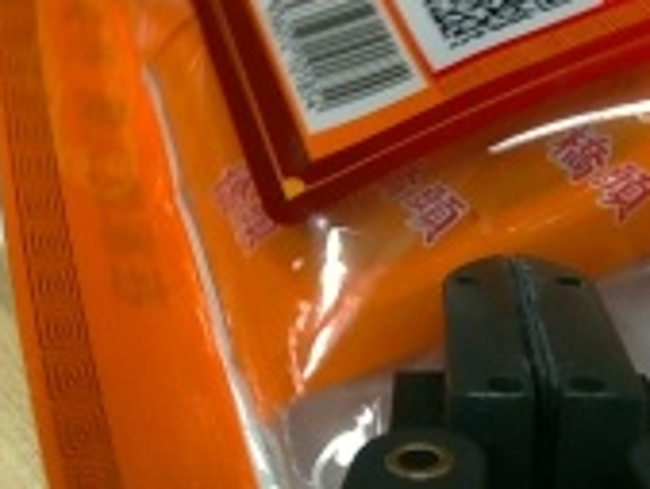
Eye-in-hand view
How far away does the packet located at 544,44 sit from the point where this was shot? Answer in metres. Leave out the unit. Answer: 0.138
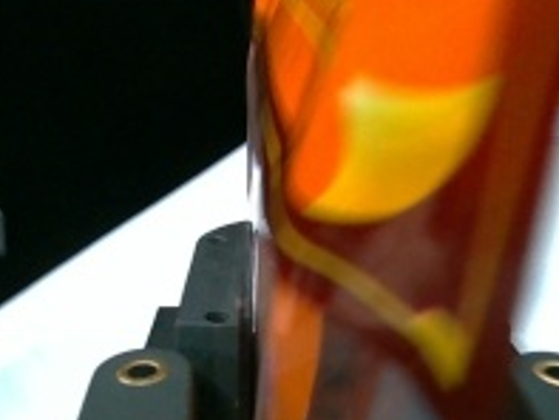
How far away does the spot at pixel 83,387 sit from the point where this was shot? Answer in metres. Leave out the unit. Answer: 0.311
